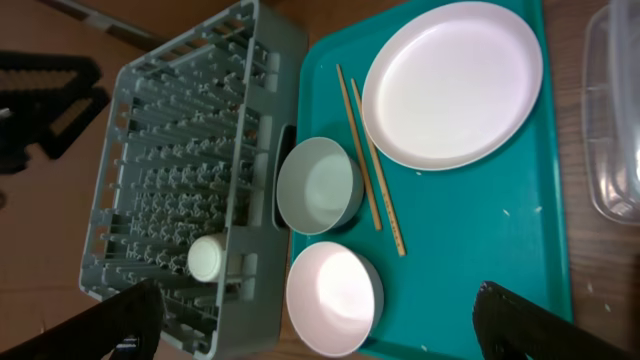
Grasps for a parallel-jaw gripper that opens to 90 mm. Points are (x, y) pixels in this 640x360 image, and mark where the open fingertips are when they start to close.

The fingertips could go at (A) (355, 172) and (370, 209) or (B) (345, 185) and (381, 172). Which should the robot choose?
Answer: B

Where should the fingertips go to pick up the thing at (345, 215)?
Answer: [[341, 230], [370, 161]]

